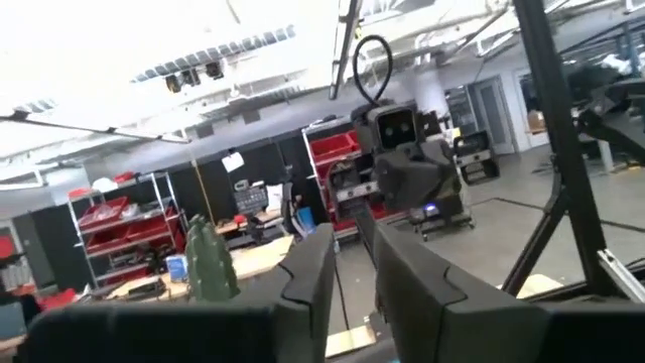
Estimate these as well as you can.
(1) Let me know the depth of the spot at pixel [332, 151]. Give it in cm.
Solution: 476 centimetres.
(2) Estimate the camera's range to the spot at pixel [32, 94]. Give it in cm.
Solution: 345 centimetres.
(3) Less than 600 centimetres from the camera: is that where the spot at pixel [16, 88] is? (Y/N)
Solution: Y.
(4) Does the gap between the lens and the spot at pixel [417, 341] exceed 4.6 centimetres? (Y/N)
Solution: Y.
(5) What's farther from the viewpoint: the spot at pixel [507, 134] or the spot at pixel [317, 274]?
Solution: The spot at pixel [507, 134].
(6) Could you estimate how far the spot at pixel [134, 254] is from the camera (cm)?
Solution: 462 centimetres.
